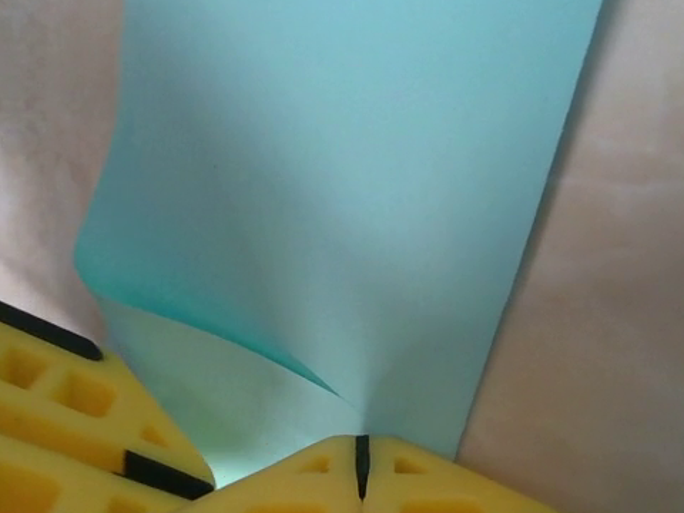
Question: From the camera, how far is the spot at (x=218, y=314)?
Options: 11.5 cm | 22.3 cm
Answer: 11.5 cm

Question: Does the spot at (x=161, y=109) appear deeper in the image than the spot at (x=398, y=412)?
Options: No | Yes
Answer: Yes

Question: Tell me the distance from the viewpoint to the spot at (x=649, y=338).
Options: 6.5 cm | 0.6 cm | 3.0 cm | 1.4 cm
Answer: 6.5 cm

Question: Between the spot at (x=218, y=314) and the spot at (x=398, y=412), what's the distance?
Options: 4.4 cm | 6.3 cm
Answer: 4.4 cm

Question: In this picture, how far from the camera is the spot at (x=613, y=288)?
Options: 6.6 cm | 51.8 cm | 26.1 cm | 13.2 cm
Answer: 6.6 cm

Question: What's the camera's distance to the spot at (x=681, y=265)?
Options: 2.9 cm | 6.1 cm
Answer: 6.1 cm

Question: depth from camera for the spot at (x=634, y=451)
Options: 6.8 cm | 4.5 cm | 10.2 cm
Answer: 6.8 cm

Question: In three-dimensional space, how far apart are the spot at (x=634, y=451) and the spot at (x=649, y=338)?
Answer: 1.5 cm

